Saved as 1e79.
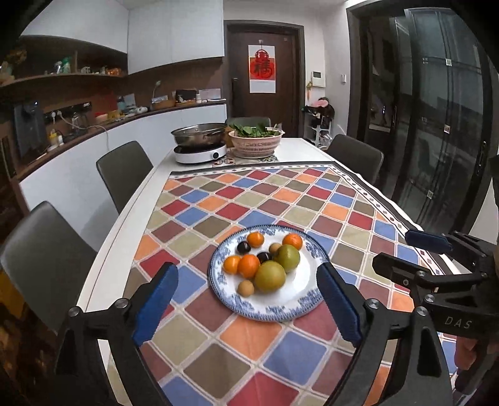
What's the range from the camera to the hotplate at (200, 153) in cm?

74.8 cm

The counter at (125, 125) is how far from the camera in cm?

124.2 cm

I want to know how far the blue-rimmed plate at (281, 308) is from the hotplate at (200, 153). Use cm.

66.9 cm

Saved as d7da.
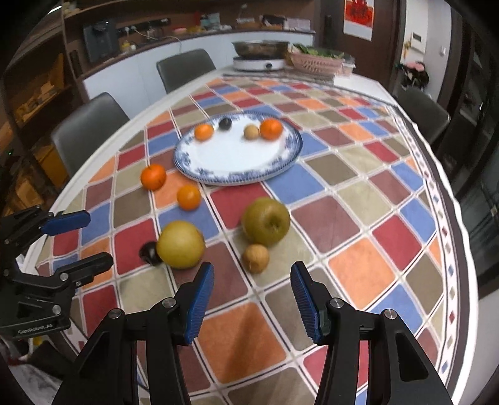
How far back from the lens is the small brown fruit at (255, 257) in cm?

17.3 cm

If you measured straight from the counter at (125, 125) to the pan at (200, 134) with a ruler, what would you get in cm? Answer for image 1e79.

106.2 cm

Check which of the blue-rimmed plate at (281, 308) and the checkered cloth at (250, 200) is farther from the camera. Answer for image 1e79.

The checkered cloth

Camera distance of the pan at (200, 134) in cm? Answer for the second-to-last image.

71.6 cm

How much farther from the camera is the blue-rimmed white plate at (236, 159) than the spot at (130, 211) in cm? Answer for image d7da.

4.6 cm

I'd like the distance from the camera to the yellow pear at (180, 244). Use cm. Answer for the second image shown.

16.5 cm

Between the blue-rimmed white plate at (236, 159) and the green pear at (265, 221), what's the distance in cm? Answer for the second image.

15.0 cm

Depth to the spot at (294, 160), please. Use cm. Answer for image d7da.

26.2 cm

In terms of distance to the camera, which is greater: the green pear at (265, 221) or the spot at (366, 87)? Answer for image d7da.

The spot at (366, 87)

